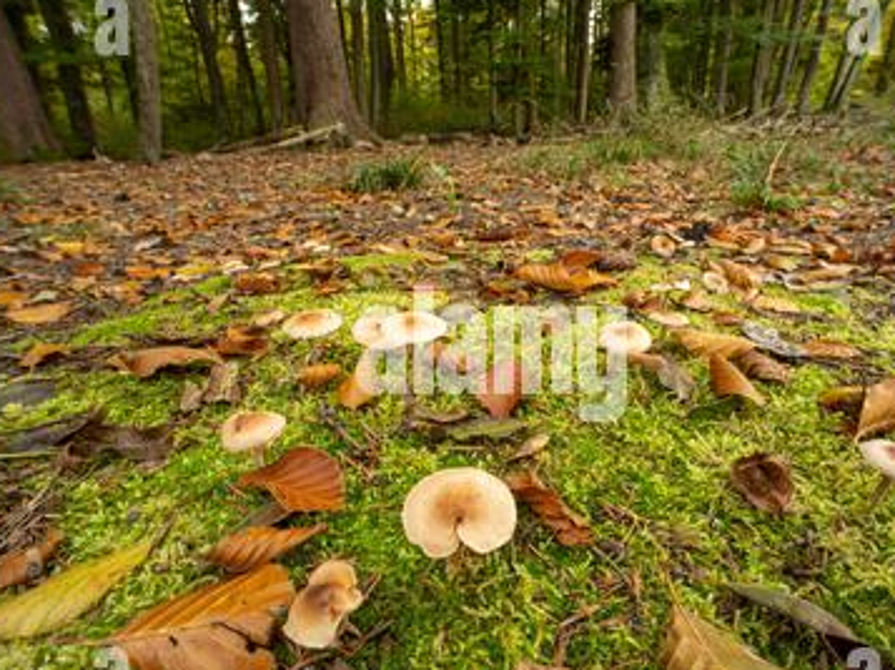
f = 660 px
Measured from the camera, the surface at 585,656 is 219 mm away.
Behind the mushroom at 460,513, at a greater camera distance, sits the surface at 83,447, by 81 mm.
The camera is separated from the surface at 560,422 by 313 mm.
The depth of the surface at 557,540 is 257 mm.
